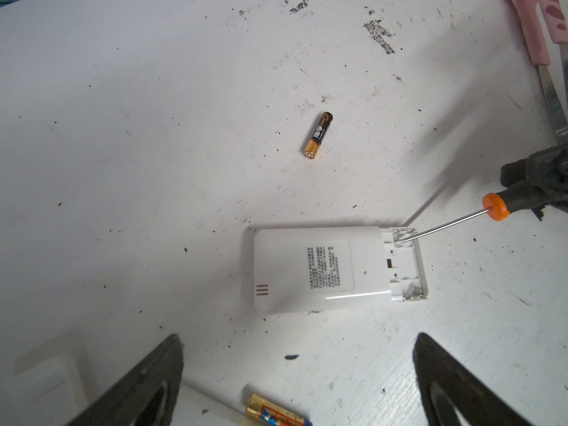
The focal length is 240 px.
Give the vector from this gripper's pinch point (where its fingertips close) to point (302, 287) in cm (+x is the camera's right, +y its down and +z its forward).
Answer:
(0.8, -0.3, 6.5)

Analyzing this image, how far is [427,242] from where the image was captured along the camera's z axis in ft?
0.625

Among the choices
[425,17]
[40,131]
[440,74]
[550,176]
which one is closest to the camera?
[550,176]

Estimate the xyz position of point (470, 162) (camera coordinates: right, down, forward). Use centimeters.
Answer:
(17.6, -4.4, 21.4)

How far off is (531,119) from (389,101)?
0.511ft

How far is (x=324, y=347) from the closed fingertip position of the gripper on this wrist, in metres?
0.084

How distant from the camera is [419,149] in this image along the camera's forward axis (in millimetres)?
214

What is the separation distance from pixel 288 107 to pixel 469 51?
0.728ft

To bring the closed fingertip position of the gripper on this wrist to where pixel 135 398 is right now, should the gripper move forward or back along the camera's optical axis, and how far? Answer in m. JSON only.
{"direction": "back", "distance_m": 0.023}

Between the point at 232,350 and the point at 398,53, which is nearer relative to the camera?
the point at 232,350

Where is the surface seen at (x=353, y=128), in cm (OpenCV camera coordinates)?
(6.4, -7.3, 21.6)

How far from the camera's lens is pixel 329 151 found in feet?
0.681

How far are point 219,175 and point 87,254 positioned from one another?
0.103 meters

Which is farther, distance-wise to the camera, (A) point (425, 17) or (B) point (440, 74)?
(A) point (425, 17)

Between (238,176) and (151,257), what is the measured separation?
0.083 meters

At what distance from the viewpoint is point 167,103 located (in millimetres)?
212

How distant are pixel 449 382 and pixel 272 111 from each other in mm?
206

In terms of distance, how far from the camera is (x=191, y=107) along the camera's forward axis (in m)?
0.211

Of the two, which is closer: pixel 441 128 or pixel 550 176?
pixel 550 176

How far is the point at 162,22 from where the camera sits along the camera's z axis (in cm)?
23.6

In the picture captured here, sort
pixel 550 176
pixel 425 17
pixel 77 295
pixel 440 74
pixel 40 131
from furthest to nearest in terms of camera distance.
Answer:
1. pixel 425 17
2. pixel 440 74
3. pixel 40 131
4. pixel 77 295
5. pixel 550 176

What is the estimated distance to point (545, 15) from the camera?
240 mm

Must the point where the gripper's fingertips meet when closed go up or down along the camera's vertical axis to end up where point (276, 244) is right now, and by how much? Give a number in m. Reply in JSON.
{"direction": "up", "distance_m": 0.028}

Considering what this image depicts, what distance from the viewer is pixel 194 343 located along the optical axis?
0.163 m

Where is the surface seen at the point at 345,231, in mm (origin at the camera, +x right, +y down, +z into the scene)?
(46, 13, 173)

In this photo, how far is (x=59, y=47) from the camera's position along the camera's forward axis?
0.722 feet

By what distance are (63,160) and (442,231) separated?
30.6 cm
